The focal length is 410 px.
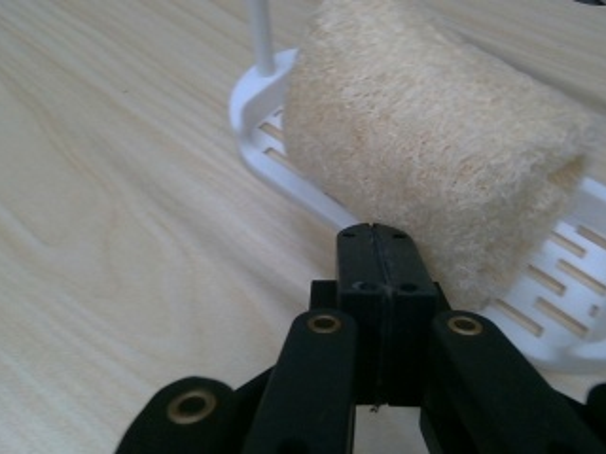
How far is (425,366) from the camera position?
7.4cm

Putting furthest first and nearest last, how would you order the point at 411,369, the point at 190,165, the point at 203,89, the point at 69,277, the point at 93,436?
the point at 203,89, the point at 190,165, the point at 69,277, the point at 93,436, the point at 411,369

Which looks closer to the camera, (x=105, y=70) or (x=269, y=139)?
(x=269, y=139)

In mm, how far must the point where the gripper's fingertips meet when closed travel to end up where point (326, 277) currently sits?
30

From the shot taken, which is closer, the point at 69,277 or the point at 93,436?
the point at 93,436

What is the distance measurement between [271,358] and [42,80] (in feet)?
0.547

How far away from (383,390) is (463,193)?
0.137 feet

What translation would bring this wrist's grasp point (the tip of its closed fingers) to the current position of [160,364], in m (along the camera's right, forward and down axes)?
(-0.059, 0.015, 0.035)

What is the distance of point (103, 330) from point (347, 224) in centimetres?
8.6

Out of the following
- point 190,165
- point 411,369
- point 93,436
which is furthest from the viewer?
point 190,165

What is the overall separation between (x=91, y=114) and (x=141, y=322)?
100mm

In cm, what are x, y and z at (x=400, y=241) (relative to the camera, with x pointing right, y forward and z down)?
(2.2, 9.0, 0.3)

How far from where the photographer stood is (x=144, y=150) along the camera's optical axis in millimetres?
170

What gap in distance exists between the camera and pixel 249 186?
0.521 feet

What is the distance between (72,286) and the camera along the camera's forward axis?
0.141 meters

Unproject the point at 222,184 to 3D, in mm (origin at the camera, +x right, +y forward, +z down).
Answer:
(-30, 160, -16)

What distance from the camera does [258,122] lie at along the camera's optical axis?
0.551ft

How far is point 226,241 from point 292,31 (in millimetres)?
122

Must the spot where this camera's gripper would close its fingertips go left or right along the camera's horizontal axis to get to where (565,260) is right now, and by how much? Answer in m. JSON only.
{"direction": "right", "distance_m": 0.074}

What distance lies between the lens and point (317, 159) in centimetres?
10.4

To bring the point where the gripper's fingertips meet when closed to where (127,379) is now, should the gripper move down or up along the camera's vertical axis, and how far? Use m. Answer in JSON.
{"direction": "down", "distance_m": 0.039}

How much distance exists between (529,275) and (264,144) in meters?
0.108

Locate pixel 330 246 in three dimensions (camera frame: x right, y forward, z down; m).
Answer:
(0.010, 0.144, 0.007)

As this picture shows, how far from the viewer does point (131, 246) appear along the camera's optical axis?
0.483 ft

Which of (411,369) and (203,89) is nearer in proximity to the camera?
(411,369)

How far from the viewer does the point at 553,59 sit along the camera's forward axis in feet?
0.624

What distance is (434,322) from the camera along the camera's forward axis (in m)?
0.069
